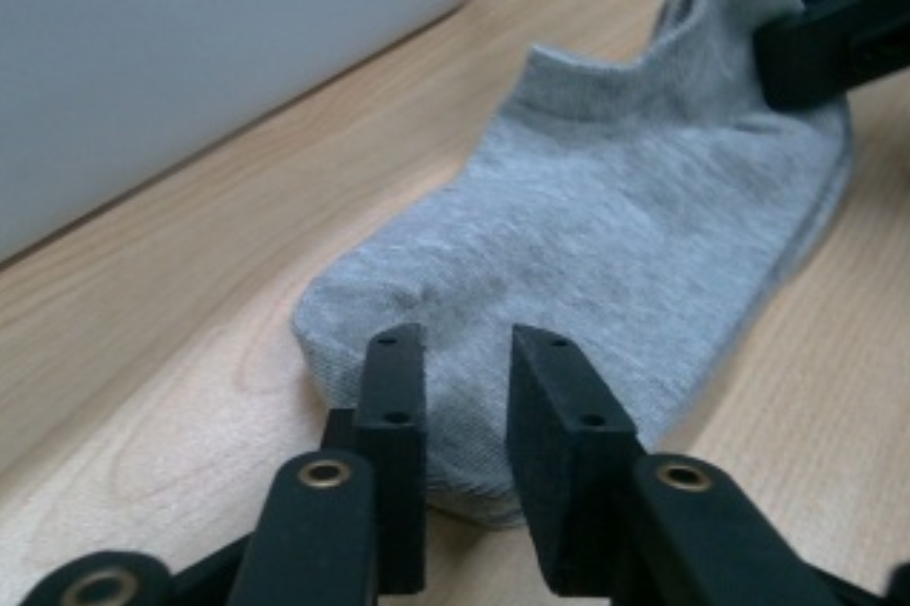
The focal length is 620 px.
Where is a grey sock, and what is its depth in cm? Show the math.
Location: (628, 218)
Edge pixels: (486, 130), (723, 355)
Size in pixels = sqrt((723 - 486)^2 + (355 - 130)^2) = 327 px
True size ≈ 8.0 cm
Depth = focal length * true size / size in pixels = 620 * 8.0 / 327 = 15.2 cm
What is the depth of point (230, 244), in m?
0.144
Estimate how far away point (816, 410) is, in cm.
13.5
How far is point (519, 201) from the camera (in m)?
0.141
